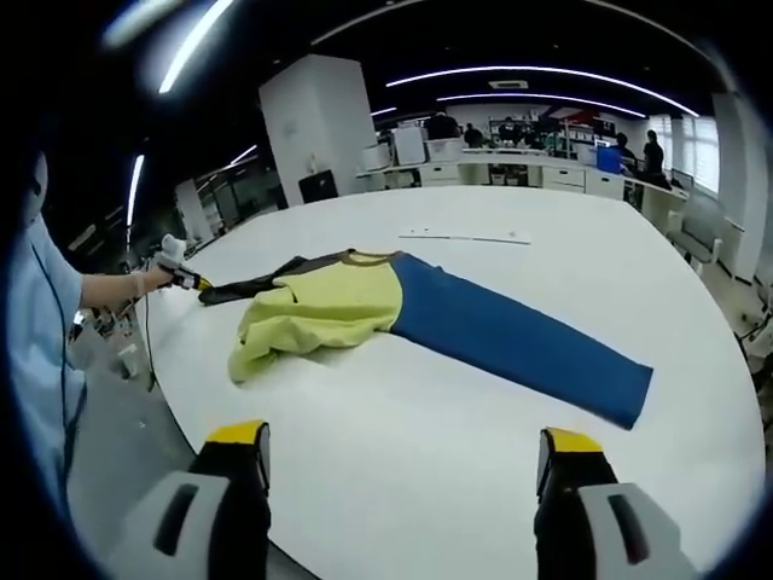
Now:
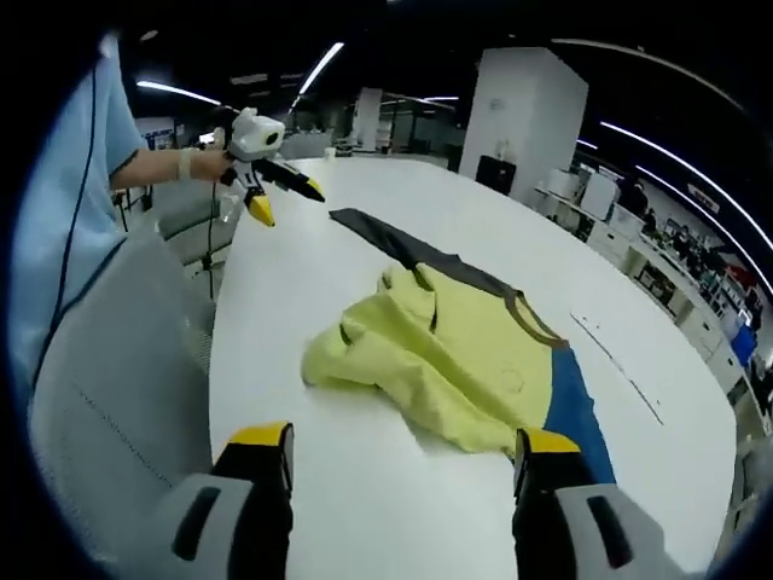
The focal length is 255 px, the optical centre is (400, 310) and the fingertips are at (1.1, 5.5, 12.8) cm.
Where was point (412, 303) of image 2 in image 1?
[273, 297]
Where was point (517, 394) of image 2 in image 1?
[372, 298]
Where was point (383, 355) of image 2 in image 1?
[263, 328]
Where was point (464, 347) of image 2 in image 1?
[322, 300]
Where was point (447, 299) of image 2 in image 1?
[298, 284]
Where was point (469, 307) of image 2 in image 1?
[318, 280]
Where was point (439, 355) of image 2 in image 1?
[302, 310]
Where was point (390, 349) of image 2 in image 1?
[266, 322]
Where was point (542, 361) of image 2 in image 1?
[385, 272]
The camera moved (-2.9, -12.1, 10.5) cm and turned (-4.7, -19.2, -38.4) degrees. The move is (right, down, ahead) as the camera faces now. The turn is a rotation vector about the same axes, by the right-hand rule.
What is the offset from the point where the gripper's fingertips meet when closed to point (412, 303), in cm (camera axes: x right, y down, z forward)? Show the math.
Same point in image 1: (273, 297)
Lens distortion: too large to triangulate
Depth by eye: about 29.7 cm
Right of the camera = (x - centre x) * depth / focal length = (412 - 400) * 29.7 / 255 = 1.4 cm
Down from the camera = (y - centre y) * depth / focal length = (303 - 310) * 29.7 / 255 = -0.8 cm
From the fingertips = (right, down, depth) - fingertips = (1.4, -0.8, 29.7) - (1.1, 5.5, 12.8) = (0.3, -6.3, 16.9) cm
Between the fingers? no
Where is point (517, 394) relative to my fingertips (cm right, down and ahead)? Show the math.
Same point in image 1: (372, 298)
Lens distortion: too large to triangulate
Depth by eye: about 25.6 cm
Right of the camera: about 13.2 cm
Down from the camera: about 9.5 cm
From the fingertips = (right, down, depth) - fingertips = (13.2, 9.5, 25.6) - (1.1, 5.5, 12.8) = (12.1, 4.0, 12.8) cm
Between the fingers? no
